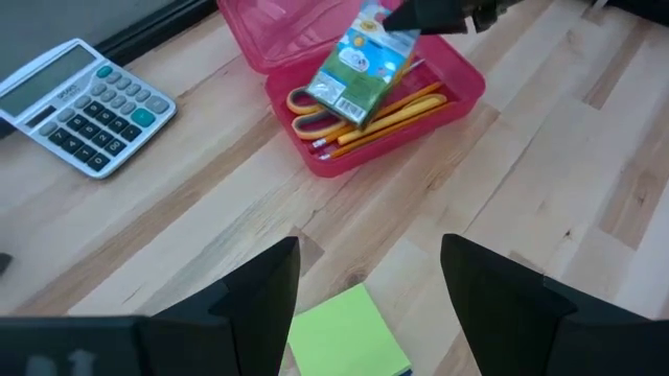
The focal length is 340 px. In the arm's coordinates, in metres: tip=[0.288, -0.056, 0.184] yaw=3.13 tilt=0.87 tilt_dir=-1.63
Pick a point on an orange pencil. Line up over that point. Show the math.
Orange pencil: pixel (393, 128)
Spot straight below the gripper: (340, 330)
Offset right in the image ~ 0.062 m
Offset up in the image ~ 0.211 m
Image right, in the arm's axes = (cos(yaw), sin(yaw)) = (cos(3.13), sin(3.13)) = (-1.000, 0.012)
Image up, in the arm's axes = (-sin(yaw), cos(yaw)) = (-0.012, -1.000)
Move = offset right * image right + offset up * image up = 0.062 * (-1.000, 0.012) + 0.211 * (-0.012, -1.000) = (-0.065, -0.210) m
Target = tip + move = (0.288, -0.056) + (-0.065, -0.210) = (0.223, -0.266) m
Length of the move = sqrt((-0.065)**2 + (-0.210)**2) = 0.220 m
Lined up before the move (within 0.02 m)? 0.220 >= 0.02, so no
